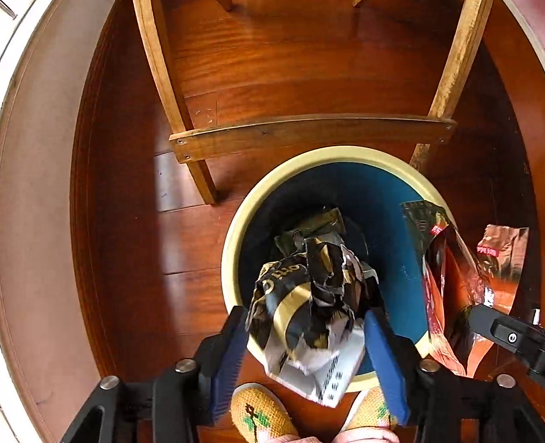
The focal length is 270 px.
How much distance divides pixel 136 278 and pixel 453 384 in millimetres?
536

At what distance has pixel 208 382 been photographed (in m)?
0.068

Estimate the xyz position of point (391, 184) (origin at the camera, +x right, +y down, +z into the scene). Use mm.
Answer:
(117, -38, 249)

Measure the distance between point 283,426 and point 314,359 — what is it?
14.53 inches

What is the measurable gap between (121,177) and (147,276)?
0.208 m

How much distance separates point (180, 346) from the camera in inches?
18.34

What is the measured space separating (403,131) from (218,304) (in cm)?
41.5

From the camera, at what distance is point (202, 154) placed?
33.1 centimetres

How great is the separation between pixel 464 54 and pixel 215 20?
0.563 metres

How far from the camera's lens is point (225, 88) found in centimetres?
51.8

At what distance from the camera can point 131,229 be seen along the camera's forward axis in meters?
0.484

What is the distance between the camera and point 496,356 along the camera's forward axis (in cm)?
42.5

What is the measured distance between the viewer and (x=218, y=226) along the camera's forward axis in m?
0.488

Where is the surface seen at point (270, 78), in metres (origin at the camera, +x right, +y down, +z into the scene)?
(-0.011, -0.303, 0.518)

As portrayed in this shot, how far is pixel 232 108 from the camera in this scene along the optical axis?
1.690 feet

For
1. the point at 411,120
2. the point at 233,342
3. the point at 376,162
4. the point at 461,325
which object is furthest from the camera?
the point at 411,120

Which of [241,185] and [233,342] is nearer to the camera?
[233,342]

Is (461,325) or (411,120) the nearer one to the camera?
(461,325)

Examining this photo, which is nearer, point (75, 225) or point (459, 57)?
point (459, 57)

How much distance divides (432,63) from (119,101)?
756 millimetres

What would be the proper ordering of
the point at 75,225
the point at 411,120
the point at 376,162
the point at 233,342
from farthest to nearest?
the point at 75,225, the point at 411,120, the point at 376,162, the point at 233,342

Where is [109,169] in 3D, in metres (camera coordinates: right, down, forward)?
(-0.345, -0.114, 0.490)

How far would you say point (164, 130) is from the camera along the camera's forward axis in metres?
0.506
